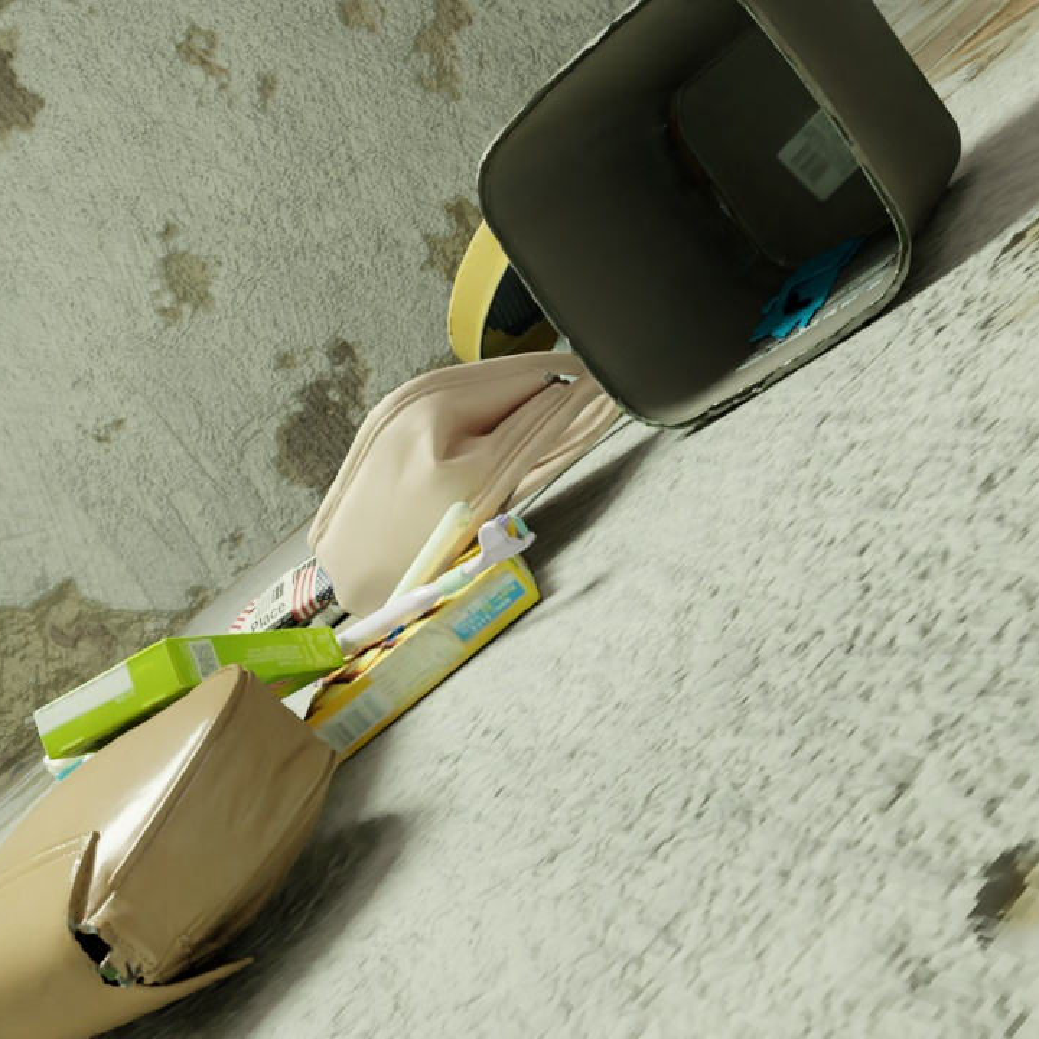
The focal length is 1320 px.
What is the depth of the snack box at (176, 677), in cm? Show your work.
Edge pixels: (34, 722), (336, 634)
Physical size ≈ 15.8 cm
Size in the image = √((336 - 34)² + (722 - 634)²) = 315 px
Depth = focal length · physical size / size in the image = 1320 · 15.8 / 315 = 66.2 cm
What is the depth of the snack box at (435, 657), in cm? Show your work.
Edge pixels: (317, 735), (527, 564)
Physical size ≈ 14.6 cm
Size in the image = √((527 - 317)² + (735 - 564)²) = 271 px
Depth = focal length · physical size / size in the image = 1320 · 14.6 / 271 = 71.1 cm
